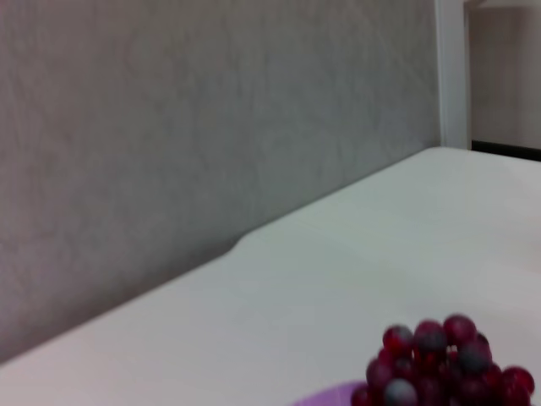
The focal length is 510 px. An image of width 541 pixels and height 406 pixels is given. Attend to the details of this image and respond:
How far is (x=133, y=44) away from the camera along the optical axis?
54.5 centimetres

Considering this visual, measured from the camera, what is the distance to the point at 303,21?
65.9 centimetres

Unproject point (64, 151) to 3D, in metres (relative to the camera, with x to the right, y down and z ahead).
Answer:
(-0.205, -0.055, 0.530)

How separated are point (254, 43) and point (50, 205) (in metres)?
0.301

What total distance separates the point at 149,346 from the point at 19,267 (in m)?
0.159

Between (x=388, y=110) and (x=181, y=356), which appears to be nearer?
(x=181, y=356)

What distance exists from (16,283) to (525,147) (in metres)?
1.757

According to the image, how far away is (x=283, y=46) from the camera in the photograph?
2.139 ft

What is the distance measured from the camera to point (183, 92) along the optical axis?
59.0 centimetres

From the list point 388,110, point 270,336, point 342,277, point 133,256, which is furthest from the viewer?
point 388,110

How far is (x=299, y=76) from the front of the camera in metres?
0.676

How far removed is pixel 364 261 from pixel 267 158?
0.198 m

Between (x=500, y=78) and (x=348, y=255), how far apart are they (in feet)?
4.904

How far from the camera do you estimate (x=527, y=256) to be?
0.514 metres

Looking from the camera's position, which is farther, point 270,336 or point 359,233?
point 359,233

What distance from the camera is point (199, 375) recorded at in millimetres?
449

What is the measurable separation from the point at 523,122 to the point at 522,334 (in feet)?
5.170

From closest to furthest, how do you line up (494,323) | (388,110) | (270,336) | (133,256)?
(494,323)
(270,336)
(133,256)
(388,110)

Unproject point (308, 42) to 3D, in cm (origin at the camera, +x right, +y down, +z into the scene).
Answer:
(5.7, -21.1, 67.2)

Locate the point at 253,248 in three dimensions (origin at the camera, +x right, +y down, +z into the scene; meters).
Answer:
(-0.015, 0.054, 0.643)

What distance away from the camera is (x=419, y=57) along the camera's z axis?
79.5cm

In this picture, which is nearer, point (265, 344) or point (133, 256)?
point (265, 344)

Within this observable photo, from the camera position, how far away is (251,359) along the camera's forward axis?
0.454 metres
